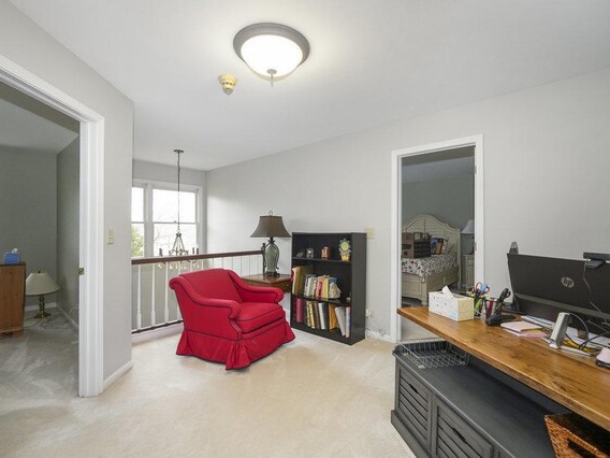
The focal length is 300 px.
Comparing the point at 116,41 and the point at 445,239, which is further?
the point at 445,239

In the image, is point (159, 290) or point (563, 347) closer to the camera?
point (563, 347)

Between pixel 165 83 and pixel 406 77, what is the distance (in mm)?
1966

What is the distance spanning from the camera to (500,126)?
2586 mm

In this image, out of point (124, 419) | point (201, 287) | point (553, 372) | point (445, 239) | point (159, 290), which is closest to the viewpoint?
point (553, 372)

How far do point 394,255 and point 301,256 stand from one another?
49.4 inches

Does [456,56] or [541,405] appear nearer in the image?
[541,405]

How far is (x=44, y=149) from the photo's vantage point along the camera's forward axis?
4.68 m

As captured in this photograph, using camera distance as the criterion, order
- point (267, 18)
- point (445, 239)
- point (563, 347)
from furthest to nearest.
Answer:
point (445, 239), point (267, 18), point (563, 347)

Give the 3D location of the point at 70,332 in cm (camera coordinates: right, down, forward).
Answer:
(-292, 129, 379)

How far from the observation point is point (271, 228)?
411 centimetres

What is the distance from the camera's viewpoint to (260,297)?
3.37m

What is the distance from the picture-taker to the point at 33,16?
5.74 feet

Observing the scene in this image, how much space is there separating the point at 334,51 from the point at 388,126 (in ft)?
5.06

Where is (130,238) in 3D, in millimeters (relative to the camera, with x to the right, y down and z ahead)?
(-1607, 85, 2790)

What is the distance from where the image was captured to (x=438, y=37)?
6.03 feet

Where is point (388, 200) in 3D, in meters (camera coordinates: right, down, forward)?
(0.94, -0.32, 3.33)

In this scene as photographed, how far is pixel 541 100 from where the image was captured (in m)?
2.37

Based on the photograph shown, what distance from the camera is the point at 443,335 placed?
1.48 meters

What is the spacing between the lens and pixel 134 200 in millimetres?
5351

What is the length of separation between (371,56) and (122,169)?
7.31ft

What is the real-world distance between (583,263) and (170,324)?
4109 millimetres

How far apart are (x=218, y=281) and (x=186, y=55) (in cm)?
218
